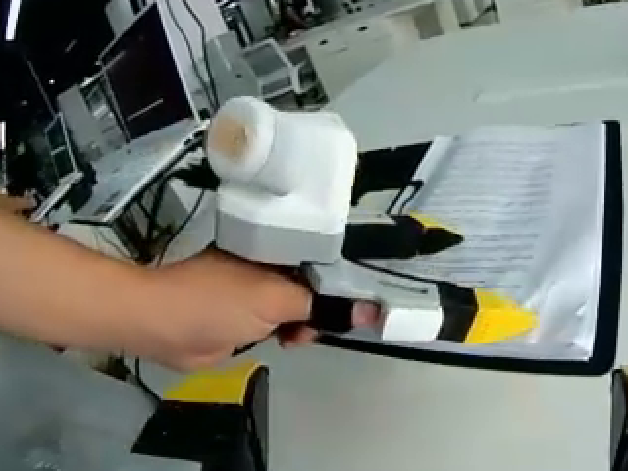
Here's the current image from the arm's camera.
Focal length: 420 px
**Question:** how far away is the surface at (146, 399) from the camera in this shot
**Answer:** 0.39 m.

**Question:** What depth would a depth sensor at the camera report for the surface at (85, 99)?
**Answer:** 4.56 m.

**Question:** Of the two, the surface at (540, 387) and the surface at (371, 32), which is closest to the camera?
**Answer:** The surface at (540, 387).

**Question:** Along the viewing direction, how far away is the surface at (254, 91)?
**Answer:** 3.57 m.

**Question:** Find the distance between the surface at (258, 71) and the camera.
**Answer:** 3.41 m.

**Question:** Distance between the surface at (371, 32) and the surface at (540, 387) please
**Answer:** 2.78 m.

